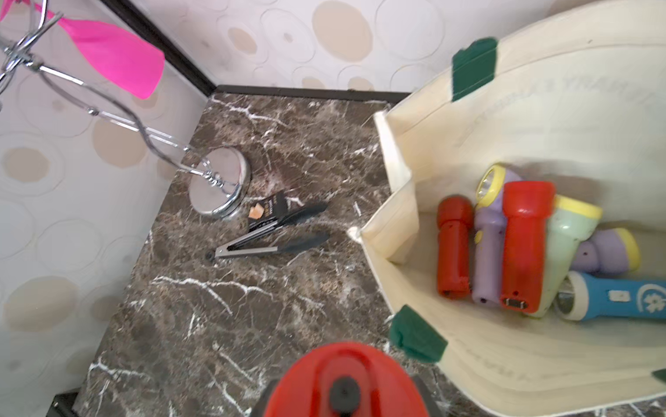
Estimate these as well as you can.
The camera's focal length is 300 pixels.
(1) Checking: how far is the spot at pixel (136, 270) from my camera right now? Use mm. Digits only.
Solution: 655
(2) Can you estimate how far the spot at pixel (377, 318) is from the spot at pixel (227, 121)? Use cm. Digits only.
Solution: 53.1
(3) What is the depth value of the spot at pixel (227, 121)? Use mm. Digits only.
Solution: 697
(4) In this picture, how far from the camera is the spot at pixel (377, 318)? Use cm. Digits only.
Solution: 41.2
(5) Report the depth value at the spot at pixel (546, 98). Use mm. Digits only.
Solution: 273
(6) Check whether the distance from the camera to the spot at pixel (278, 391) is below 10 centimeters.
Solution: yes
